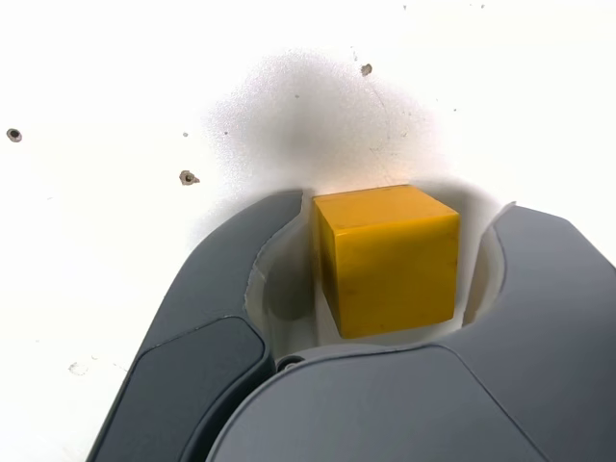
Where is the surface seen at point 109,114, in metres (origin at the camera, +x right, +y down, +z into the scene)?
(-0.065, -0.039, 0.124)

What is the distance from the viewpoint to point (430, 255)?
0.111 m

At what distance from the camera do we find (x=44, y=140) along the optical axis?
12.4 centimetres

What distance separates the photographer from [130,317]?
0.493 feet

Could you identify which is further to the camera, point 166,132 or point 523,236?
point 166,132

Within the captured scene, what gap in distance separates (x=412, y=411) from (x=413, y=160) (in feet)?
0.352

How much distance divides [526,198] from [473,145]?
35 millimetres

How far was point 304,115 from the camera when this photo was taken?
13.2cm

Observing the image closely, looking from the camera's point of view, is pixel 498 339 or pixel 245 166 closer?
pixel 498 339

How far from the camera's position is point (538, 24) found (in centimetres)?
13.2

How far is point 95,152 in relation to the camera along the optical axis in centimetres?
12.7

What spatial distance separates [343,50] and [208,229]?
0.080m

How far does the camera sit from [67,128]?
12.4 centimetres

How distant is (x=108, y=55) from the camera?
118 mm

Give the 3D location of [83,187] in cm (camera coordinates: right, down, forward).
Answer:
(-7.8, -1.6, 13.1)

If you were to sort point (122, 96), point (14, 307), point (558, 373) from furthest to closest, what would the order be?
point (14, 307) > point (122, 96) > point (558, 373)

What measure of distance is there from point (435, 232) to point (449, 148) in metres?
0.049

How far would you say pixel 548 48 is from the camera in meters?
0.135

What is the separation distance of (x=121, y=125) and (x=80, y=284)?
6.3 cm

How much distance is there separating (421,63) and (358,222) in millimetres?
65

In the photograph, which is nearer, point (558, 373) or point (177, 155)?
point (558, 373)

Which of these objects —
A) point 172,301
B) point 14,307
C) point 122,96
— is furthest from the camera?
point 14,307

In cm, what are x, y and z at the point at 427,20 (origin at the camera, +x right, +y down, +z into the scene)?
(4.2, -7.2, 12.6)
